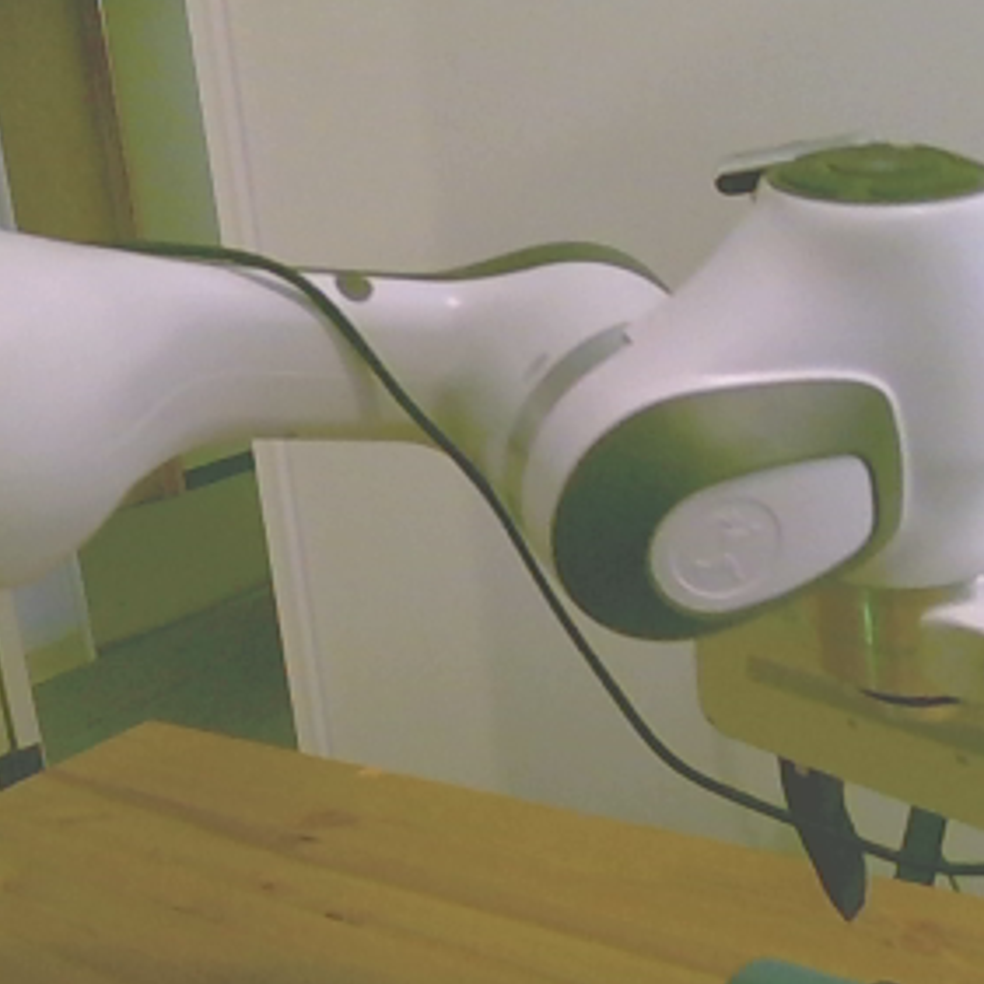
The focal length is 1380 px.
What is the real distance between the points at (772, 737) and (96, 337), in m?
0.330
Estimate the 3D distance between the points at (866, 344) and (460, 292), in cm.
14.6
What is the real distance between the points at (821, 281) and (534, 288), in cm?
10.7
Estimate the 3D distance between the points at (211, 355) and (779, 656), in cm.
25.0
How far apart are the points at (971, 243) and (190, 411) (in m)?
0.244
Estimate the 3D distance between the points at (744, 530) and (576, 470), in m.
0.052
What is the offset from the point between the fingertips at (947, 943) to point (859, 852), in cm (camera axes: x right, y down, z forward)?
-3.1, -3.5, 1.7
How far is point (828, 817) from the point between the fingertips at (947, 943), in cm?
7.5
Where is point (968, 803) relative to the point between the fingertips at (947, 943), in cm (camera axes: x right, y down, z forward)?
-2.6, -7.2, -7.9
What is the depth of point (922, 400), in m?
0.406
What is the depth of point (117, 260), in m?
0.417
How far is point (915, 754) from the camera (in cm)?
50.9
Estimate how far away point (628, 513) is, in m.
0.391
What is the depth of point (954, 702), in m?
0.481
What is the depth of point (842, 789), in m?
0.575
